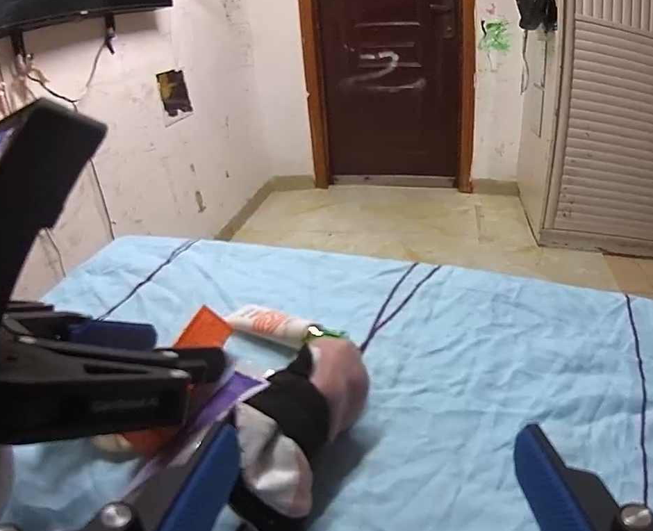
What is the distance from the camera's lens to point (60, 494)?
0.169 m

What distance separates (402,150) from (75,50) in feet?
5.972

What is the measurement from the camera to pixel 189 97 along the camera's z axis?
66.56 inches

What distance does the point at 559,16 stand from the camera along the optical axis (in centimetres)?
125.4

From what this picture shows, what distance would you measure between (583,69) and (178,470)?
1.818 metres

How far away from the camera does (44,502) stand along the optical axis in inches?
6.38

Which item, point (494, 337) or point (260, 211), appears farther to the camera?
point (260, 211)

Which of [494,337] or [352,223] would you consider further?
[352,223]

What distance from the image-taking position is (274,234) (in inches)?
82.92

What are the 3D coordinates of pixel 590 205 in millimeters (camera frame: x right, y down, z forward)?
(1140, -301, 1616)

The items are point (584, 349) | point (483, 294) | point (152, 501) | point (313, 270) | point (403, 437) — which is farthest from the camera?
point (313, 270)

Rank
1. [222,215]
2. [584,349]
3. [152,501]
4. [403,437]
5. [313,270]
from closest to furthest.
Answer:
[152,501], [403,437], [584,349], [313,270], [222,215]

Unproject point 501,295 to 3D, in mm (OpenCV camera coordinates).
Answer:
(116, 18, 266)

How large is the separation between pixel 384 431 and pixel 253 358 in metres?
0.093

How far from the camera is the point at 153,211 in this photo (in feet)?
4.995

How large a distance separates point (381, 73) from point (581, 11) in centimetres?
116.4

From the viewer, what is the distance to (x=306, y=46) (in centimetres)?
213.9

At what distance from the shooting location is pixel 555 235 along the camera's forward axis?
1.738 metres

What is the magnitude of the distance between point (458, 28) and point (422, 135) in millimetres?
661

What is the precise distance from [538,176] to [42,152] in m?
1.964

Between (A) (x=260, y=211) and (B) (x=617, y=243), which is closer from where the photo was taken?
(B) (x=617, y=243)

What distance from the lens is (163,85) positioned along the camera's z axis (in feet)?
4.920

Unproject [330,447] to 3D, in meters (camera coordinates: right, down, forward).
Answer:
(0.001, 0.085, 0.189)
